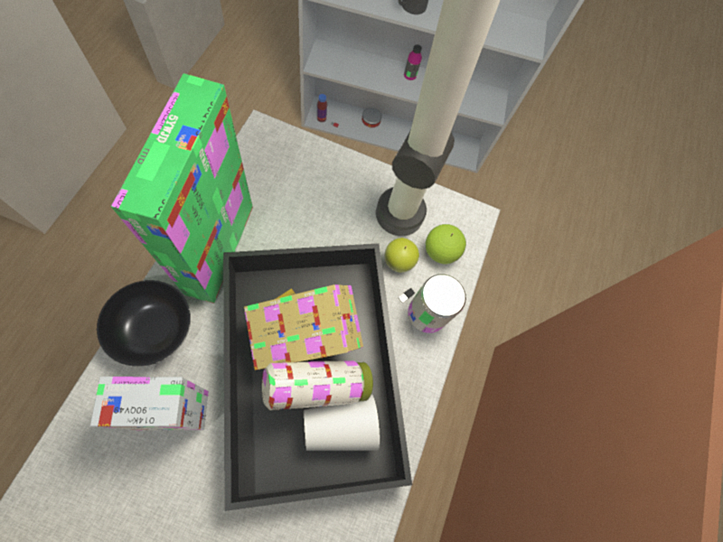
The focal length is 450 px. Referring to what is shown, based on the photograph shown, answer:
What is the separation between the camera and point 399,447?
66.5cm

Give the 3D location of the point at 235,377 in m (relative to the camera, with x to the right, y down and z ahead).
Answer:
(-0.202, 0.170, 0.716)

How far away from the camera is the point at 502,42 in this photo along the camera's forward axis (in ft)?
4.502

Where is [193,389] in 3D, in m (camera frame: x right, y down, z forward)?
(-0.237, 0.168, 0.631)

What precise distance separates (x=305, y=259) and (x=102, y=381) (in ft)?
1.155

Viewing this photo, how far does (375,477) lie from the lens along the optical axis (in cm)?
70.2

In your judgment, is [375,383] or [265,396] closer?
[265,396]

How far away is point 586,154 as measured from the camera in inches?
79.90

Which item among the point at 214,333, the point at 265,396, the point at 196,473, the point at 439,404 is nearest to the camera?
the point at 265,396

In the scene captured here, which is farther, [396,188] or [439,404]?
[439,404]

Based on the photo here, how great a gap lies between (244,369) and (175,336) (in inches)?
4.98

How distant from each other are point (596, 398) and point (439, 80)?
71.1 centimetres

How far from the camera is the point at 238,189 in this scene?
73.1 centimetres

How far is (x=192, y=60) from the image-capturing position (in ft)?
6.380

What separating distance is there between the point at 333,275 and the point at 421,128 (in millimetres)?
317

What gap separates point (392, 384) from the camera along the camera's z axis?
0.688m

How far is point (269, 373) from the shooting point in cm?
60.5

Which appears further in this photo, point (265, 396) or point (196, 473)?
point (196, 473)

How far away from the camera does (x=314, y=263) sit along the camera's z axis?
799 mm

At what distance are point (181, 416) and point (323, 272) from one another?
0.346 m

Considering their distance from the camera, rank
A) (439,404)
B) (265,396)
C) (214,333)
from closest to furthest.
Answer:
(265,396), (214,333), (439,404)

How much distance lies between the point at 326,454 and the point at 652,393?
0.548 metres

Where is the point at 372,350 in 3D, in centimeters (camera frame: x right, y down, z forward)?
(2.0, 13.7, 77.4)
